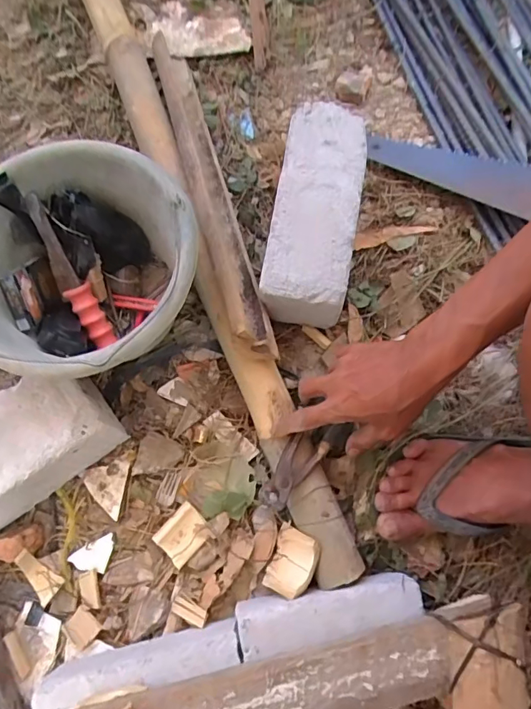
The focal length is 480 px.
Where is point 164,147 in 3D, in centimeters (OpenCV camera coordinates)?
(-13.3, -27.4, 63.7)

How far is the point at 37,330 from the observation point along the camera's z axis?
554 millimetres

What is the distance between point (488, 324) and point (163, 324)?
29.7 cm

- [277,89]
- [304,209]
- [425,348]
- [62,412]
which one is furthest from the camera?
[277,89]

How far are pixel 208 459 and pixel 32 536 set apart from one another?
0.22 metres

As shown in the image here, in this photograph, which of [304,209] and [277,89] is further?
[277,89]

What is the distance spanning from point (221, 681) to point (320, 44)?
0.86 metres

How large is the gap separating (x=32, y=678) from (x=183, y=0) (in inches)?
36.99

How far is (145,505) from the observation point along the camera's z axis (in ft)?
1.92

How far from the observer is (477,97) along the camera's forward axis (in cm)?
71.1

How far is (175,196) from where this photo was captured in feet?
1.61

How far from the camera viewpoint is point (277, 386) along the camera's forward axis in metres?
0.57

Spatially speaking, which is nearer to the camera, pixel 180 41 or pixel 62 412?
pixel 62 412

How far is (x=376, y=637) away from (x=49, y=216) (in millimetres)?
547

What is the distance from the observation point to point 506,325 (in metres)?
0.41

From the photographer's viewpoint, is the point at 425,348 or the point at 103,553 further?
the point at 103,553

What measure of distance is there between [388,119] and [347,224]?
0.27 meters

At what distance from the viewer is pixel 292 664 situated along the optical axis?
413 mm

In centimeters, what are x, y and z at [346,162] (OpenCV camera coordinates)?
(9.8, -23.2, 58.4)

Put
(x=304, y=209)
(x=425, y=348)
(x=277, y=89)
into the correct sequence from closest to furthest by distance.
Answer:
(x=425, y=348)
(x=304, y=209)
(x=277, y=89)

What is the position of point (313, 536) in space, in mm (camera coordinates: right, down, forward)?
(51, 193, 512)

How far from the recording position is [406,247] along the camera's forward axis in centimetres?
65.8

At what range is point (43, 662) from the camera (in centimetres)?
52.3
